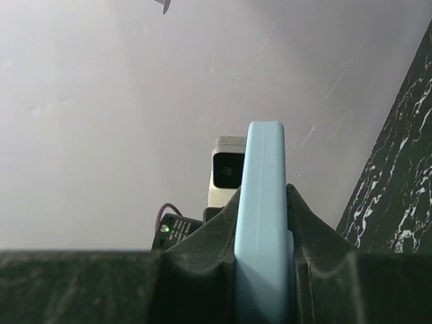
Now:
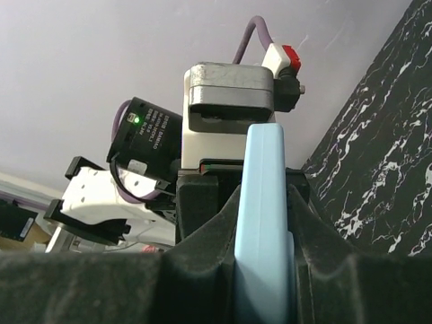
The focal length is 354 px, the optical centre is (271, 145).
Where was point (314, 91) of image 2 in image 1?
[328, 176]
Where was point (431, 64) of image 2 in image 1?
[425, 136]
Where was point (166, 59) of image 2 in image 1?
[191, 160]
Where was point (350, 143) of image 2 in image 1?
[366, 218]
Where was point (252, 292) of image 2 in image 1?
moved
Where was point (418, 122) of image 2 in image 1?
[422, 189]
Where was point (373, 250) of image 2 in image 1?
on the gripper
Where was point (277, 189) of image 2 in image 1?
moved
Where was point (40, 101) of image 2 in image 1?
[82, 208]
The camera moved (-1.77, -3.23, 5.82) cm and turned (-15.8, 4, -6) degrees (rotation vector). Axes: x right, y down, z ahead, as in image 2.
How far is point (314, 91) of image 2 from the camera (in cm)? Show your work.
Same point in image 1: (328, 176)
Lens distortion: small
Corrected for the turn = (328, 176) rotated by (15.8, -4, 6) degrees = (305, 82)
Shift in x = 305 - 314 = -9 px, too small to triangulate
Depth by eye ≈ 80.3 cm
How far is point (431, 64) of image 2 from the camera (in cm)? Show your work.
Same point in image 1: (425, 136)
Lens distortion: small
Corrected for the turn = (425, 136) rotated by (15.8, -4, 6) degrees = (407, 52)
Shift in x = 407 - 431 = -24 px
Pixels from centre = 407 - 271 = 136 px
Depth = (focal length · move right - pixels from centre · move ahead) / shift = (354 · (-1.77) - 136 · 5.82) / (-24) = (-626.58 - 791.52) / (-24) = -1418.1 / (-24) = 59.1 cm
